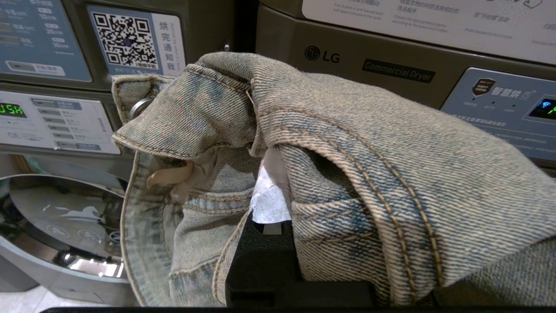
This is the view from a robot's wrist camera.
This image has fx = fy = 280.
[request] Give me the range from the camera to the spot at pixel <490, 45>. In inches, please.
[reply] Around 10.7 in.
[request] Give me the range from the camera to the spot at pixel <388, 81>. In inches, please.
[reply] Around 12.2 in.
[request] Give me the range from the camera to the spot at pixel <341, 61>. In inches, please.
[reply] Around 11.9 in.
[request] Give me the range from the camera to the spot at pixel <150, 13>. In inches, please.
[reply] Around 11.9 in.
[request] Give me the range from the camera to the spot at pixel <290, 55>. In inches, please.
[reply] Around 12.1 in.
